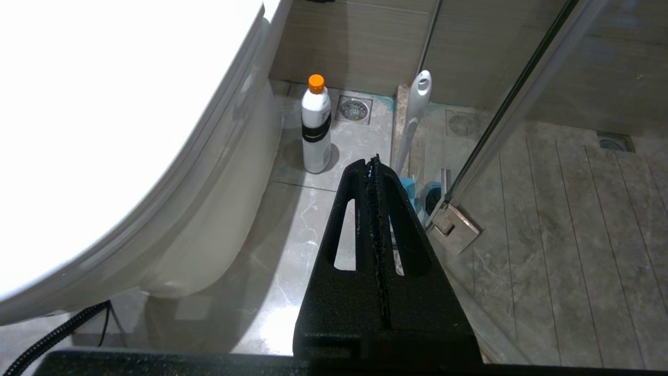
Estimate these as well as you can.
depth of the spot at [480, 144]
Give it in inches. about 14.0 inches
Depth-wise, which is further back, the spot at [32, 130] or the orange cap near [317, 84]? the orange cap near [317, 84]
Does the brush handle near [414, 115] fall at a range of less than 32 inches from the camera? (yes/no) yes
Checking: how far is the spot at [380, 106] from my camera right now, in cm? about 94.2 centimeters
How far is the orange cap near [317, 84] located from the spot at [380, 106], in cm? about 34.8 centimeters
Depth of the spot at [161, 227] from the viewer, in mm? about 360 millimeters
